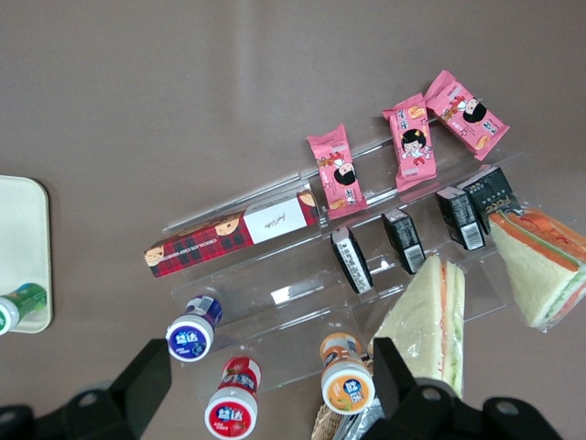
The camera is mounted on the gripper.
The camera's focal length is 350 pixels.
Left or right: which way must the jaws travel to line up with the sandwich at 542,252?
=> right
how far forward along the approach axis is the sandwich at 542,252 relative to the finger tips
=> 19.1 centimetres
